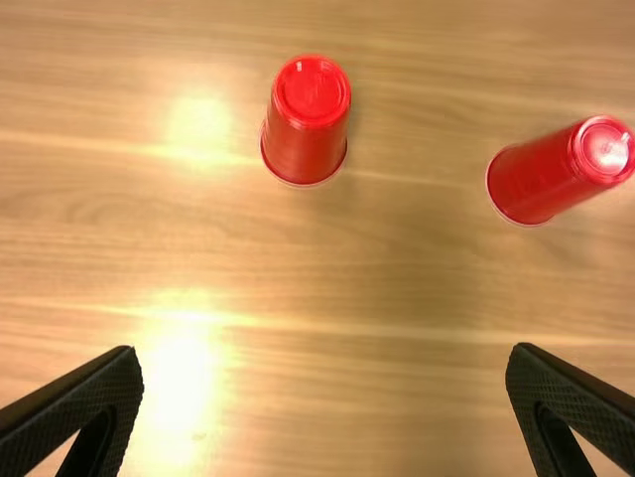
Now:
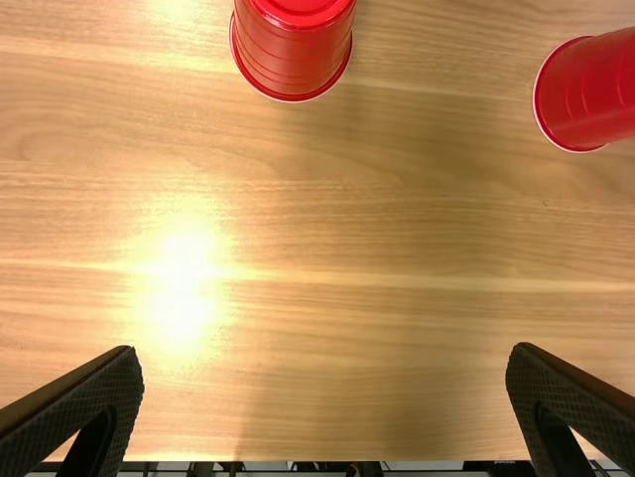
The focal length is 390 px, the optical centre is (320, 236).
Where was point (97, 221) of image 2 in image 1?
[142, 273]
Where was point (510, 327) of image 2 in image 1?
[492, 378]
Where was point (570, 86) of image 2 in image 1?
[510, 175]
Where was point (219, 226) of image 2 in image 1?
[240, 280]
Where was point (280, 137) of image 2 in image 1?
[292, 212]
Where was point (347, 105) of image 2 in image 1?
[344, 189]
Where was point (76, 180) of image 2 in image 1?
[131, 240]
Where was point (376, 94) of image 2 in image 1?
[366, 182]
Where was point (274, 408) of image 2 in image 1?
[278, 454]
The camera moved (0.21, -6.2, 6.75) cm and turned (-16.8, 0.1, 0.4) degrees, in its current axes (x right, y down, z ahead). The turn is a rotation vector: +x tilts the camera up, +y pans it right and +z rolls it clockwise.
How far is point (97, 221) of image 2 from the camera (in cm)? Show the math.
In image 1: (142, 273)
Lens distortion: small
Without the rotation = (142, 273) rotated by (16.8, -0.1, -0.4) degrees = (138, 159)
Disparity in y = 159 - 221 = -62 px
Pixels from centre = 159 - 236 = -77 px
Depth = (focal length * move down - pixels from centre * move ahead) / disparity = (390 * (-6.2) - (-77) * 6.75) / (-62) = (-2418 - (-519.75)) / (-62) = -1898.25 / (-62) = 30.6 cm
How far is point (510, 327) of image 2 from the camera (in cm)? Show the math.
In image 1: (492, 378)
Lens distortion: small
Without the rotation = (492, 378) rotated by (16.8, -0.1, -0.4) degrees = (482, 257)
Disparity in y = 257 - 327 = -70 px
Pixels from centre = 257 - 236 = 21 px
Depth = (focal length * move down - pixels from centre * move ahead) / disparity = (390 * (-6.2) - 21 * 6.75) / (-70) = (-2418 - 141.75) / (-70) = -2559.75 / (-70) = 36.6 cm
